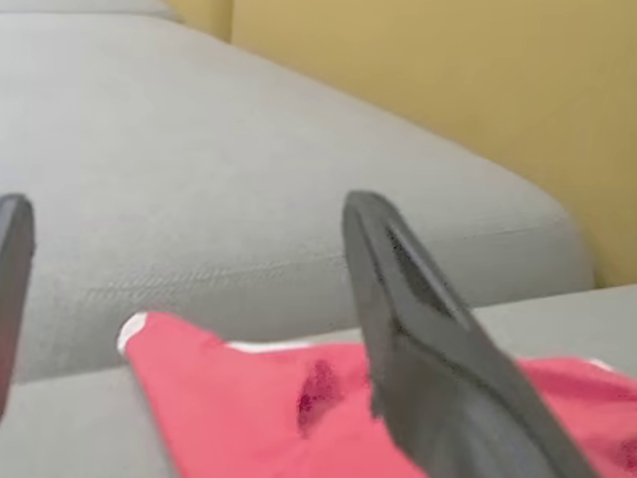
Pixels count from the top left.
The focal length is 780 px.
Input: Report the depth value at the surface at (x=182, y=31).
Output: I'd estimate 135.7 cm.
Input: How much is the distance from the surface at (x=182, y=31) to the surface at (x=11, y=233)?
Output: 133.8 cm
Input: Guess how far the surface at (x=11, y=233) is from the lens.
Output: Roughly 8.9 cm.
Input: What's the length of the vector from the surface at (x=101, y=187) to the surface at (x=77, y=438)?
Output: Just about 34.5 cm.
